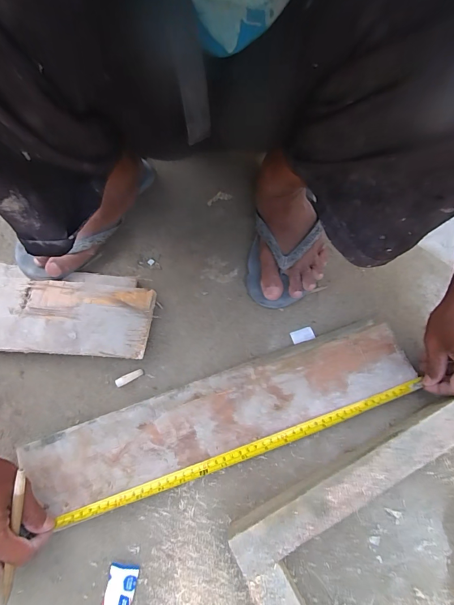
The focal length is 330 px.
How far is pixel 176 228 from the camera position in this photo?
0.515 metres

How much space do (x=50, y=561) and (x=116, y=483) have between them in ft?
0.335

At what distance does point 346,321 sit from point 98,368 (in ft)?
1.135

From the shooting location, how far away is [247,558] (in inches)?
12.31

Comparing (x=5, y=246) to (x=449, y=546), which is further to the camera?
(x=5, y=246)

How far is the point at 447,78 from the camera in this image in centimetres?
15.2

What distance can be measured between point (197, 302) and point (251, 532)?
282 mm

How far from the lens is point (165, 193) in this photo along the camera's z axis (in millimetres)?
534

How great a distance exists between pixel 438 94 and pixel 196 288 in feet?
1.183

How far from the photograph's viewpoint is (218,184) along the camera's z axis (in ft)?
1.771

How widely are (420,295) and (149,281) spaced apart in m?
0.397

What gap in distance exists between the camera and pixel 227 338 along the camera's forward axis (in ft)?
1.497

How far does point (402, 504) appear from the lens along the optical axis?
1.259ft

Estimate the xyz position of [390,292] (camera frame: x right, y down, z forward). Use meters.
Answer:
(0.235, -0.015, 0.470)

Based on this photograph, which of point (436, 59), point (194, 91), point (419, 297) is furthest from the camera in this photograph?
point (419, 297)

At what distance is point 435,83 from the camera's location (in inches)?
6.18

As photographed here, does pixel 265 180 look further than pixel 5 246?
No

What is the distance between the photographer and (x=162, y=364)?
0.439 meters

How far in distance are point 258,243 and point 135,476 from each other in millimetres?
345

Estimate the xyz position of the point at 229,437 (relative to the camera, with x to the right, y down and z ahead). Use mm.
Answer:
(3, 165, 400)

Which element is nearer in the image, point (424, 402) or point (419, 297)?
point (424, 402)

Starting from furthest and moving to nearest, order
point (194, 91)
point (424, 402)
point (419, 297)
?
point (419, 297), point (424, 402), point (194, 91)

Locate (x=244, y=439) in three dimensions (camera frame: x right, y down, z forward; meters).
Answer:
(0.022, 0.167, 0.399)
